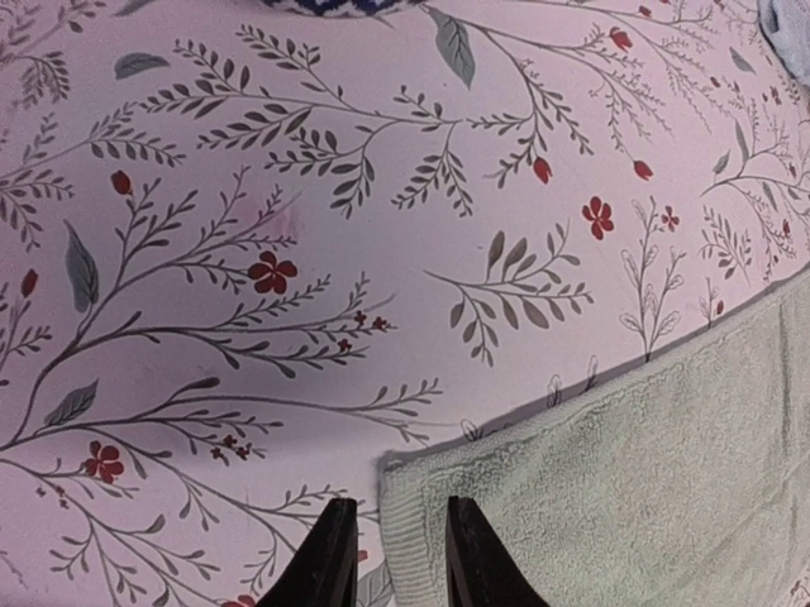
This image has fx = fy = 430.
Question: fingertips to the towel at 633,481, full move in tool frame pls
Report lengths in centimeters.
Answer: 10.3 right, 5.5 down, 4.8 forward

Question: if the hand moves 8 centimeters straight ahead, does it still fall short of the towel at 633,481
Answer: no

